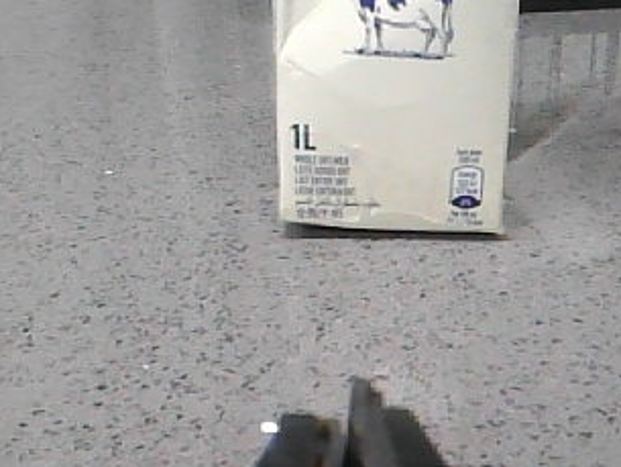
At what distance from the camera does pixel column 510, row 66 appear?
Answer: Approximately 29.9 cm.
Which is more close to camera, pixel column 430, row 111 or pixel column 548, row 349?
Answer: Pixel column 548, row 349.
Say the depth of pixel column 450, row 11.
Answer: Approximately 29.1 cm.
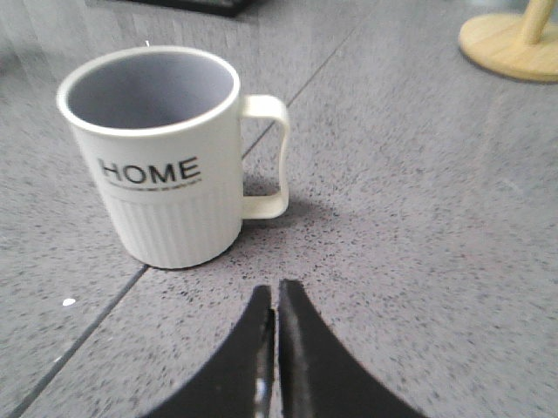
At what distance from the camera does pixel column 130, row 284 appear?
Answer: Approximately 23.6 cm.
Which is more close to camera, pixel column 526, row 359 or pixel column 539, row 177?
Answer: Pixel column 526, row 359.
Say the depth of pixel column 553, row 115.
Answer: Approximately 35.7 cm.
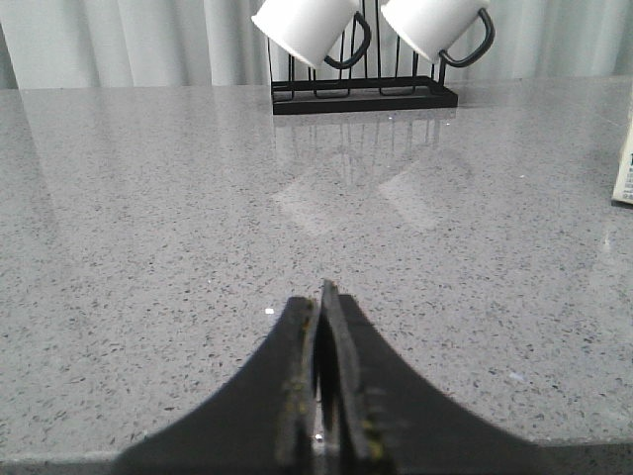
At what distance from the camera does pixel column 439, row 156 appear?
Answer: Approximately 44.1 cm.
Which is more close to camera, pixel column 225, row 429 or pixel column 254, row 89?
Answer: Pixel column 225, row 429.
Say the depth of pixel column 273, row 414.
Answer: Approximately 6.7 cm.
